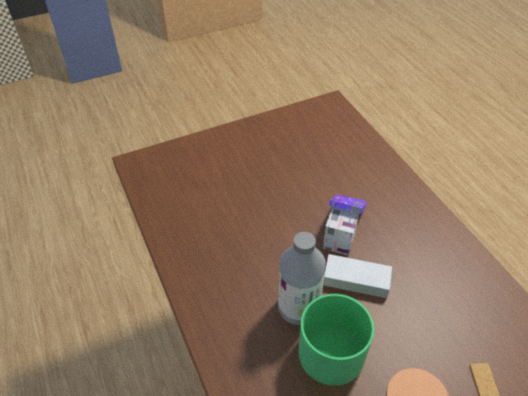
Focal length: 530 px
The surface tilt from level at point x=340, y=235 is 90°.
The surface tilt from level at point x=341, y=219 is 0°.
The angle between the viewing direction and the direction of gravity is 42°.
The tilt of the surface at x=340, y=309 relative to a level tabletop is 90°.
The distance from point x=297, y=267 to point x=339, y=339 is 15.7 cm.
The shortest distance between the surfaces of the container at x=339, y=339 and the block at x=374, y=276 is 6.6 cm.
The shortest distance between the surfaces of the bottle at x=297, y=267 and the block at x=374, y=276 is 2.5 cm.
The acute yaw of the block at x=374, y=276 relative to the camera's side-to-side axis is 14°.
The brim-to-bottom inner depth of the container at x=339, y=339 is 8.2 cm.
